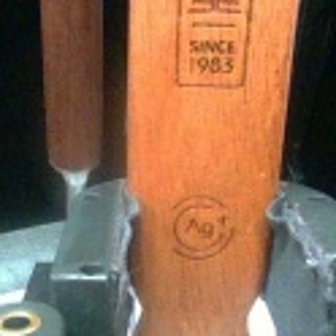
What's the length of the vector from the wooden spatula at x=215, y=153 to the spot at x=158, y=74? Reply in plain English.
Somewhere around 0.015 metres.
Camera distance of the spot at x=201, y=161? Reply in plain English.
The depth is 0.094 metres.
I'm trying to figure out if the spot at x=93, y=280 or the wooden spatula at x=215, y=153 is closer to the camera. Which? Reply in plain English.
The spot at x=93, y=280 is closer to the camera.
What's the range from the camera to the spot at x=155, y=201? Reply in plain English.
The spot at x=155, y=201 sits about 0.095 metres away.
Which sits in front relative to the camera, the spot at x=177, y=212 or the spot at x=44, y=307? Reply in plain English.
Looks like the spot at x=44, y=307.
